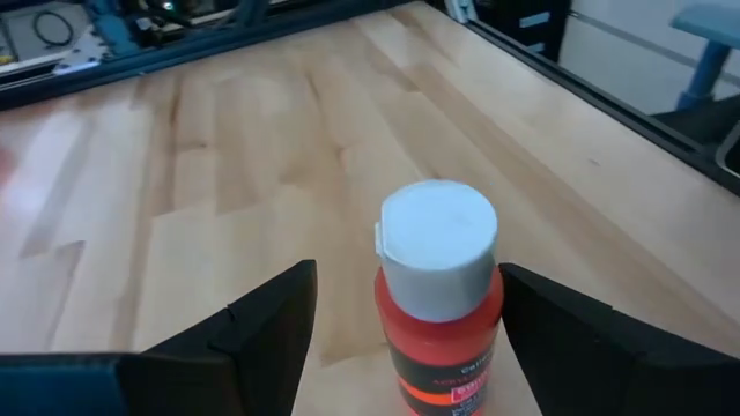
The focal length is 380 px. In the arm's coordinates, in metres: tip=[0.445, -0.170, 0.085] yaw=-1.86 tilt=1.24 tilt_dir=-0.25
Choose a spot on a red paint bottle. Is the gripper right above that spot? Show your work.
Red paint bottle: pixel (439, 302)
Where the gripper would land: (408, 276)
Offset right in the picture: about 0.006 m
Offset up in the picture: about -0.021 m
Picture right, in the arm's axes = (cos(yaw), sin(yaw)) = (cos(-1.86), sin(-1.86)) = (-0.285, -0.958)
Picture up, in the arm's axes = (-sin(yaw), cos(yaw)) = (0.958, -0.285)
Move = offset right * picture right + offset up * picture up = 0.006 * (-0.285, -0.958) + (-0.021) * (0.958, -0.285) = (-0.022, 0.000) m
Goal = tip + move = (0.445, -0.170) + (-0.022, 0.000) = (0.423, -0.170) m
Length of the move = sqrt((-0.022)^2 + 0.000^2) = 0.022 m
Lined up (within 0.02 m)? 0.022 >= 0.02, so no
